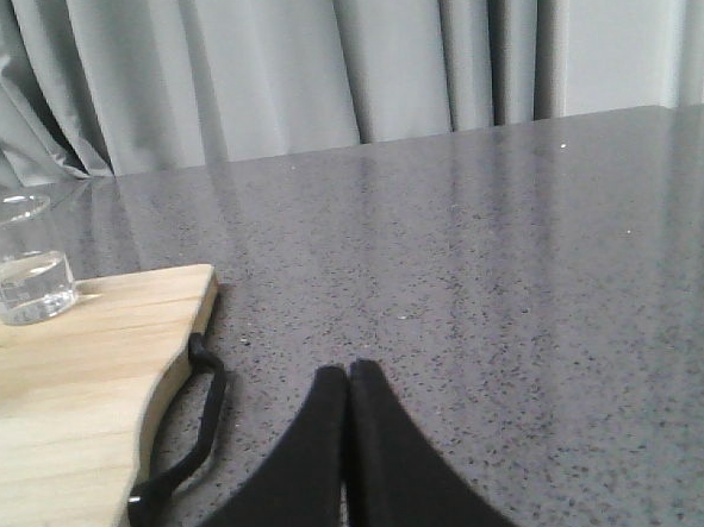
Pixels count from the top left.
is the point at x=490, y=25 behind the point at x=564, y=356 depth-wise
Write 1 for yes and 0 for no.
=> 1
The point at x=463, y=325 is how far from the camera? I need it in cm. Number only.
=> 30.7
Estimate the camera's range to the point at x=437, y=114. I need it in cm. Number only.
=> 68.6
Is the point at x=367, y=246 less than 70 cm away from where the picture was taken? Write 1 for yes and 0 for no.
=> 1
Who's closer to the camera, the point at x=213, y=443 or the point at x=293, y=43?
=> point at x=213, y=443
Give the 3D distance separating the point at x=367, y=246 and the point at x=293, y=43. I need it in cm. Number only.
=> 33.4
